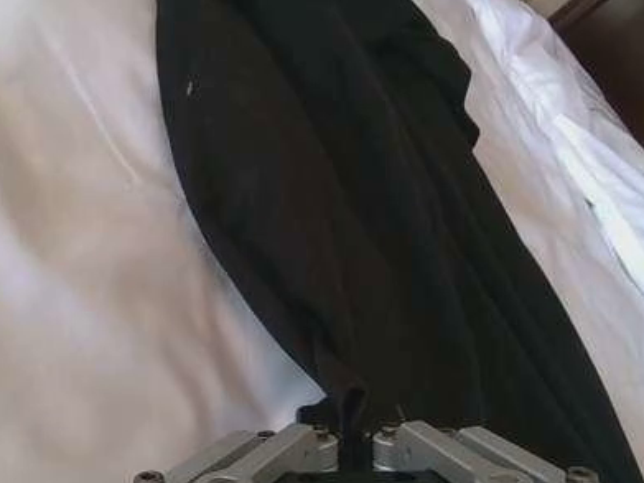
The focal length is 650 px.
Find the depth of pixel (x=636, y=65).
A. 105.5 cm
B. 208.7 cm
B.
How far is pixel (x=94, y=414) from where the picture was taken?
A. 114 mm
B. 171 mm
B.
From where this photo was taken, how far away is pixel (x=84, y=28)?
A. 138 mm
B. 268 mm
B.
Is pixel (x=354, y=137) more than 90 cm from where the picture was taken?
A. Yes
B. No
B.
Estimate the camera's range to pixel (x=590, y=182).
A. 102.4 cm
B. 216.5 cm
A.
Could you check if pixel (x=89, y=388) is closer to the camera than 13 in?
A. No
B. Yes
B.
